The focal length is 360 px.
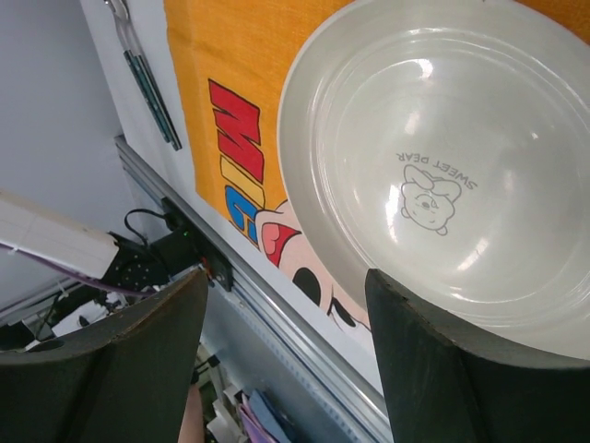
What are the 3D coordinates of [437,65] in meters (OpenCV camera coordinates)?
(0.061, -0.068, 0.154)

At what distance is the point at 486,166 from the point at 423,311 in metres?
0.096

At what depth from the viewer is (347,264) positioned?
0.265 metres

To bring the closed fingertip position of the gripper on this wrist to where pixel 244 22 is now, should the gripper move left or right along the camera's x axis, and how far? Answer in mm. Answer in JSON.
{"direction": "left", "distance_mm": 31}

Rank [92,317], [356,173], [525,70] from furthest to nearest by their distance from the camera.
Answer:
[92,317]
[356,173]
[525,70]

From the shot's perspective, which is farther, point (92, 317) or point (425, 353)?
point (92, 317)

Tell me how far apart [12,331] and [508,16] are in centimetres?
99.3

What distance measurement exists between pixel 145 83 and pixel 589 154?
1.438 feet

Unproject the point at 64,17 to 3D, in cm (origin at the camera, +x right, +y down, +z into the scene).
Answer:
(-36.0, -32.2, 55.7)

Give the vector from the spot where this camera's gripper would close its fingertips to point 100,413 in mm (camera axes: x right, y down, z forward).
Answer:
(-32, 14, -84)

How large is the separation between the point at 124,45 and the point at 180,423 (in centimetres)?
44.8

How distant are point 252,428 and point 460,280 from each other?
687mm

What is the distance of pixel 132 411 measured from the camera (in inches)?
3.05

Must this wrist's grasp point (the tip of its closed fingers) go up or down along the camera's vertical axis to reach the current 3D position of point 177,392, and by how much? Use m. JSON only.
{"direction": "down", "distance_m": 0.030}

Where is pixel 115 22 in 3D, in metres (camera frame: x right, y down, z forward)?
(-0.211, -0.237, 0.420)

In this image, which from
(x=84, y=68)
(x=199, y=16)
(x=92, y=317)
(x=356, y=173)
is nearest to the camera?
(x=356, y=173)

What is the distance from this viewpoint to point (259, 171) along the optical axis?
33.0cm

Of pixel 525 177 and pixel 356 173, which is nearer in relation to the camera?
pixel 525 177

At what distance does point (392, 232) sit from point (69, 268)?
447 mm

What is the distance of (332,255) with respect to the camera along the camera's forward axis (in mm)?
266

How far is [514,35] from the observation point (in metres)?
0.118

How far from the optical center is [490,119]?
150 millimetres

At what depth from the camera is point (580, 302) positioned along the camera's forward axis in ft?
0.489

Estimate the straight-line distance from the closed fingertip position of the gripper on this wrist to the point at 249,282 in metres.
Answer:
0.361

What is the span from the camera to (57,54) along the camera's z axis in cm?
57.9

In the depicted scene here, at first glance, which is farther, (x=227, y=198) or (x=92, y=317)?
(x=92, y=317)

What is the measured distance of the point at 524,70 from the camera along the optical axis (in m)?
0.126
